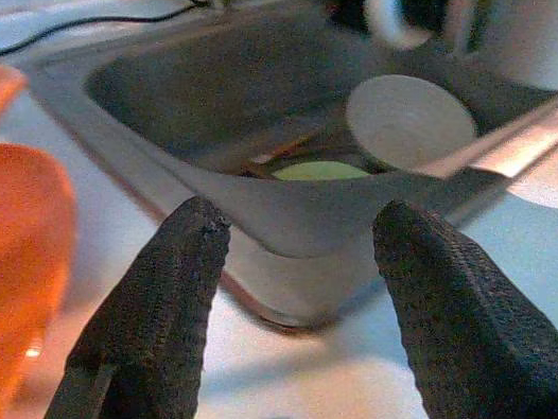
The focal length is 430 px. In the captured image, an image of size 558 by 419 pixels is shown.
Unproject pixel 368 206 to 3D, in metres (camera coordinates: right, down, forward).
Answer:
(0.037, -0.001, 0.179)

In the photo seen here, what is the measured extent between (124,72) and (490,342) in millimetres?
426

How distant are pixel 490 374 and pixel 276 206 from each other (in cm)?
12.8

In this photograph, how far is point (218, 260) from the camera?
9.8 cm

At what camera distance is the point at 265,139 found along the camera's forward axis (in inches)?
23.06

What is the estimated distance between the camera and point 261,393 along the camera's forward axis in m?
0.121

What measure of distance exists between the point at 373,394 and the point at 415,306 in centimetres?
4.6

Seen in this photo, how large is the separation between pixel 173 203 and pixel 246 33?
1.251 feet

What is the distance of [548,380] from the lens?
0.186 ft

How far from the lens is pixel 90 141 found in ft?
0.816

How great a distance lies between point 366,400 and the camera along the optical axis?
0.118 m

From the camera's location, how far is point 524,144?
209 mm

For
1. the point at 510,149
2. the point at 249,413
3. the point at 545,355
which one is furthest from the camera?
the point at 510,149

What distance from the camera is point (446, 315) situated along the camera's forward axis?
0.236 ft

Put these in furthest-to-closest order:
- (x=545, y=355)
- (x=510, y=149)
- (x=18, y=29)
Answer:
(x=18, y=29), (x=510, y=149), (x=545, y=355)

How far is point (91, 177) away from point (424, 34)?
0.174 m

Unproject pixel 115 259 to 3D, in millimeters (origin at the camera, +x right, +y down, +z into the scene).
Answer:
(-62, 19, 163)

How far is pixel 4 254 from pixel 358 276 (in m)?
0.128

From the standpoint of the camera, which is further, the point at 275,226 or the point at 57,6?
the point at 57,6

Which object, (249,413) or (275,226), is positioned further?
(275,226)

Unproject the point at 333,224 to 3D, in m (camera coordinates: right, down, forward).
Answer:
(0.021, 0.006, 0.171)

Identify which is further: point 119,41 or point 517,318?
point 119,41

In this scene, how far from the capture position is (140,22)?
0.492 m
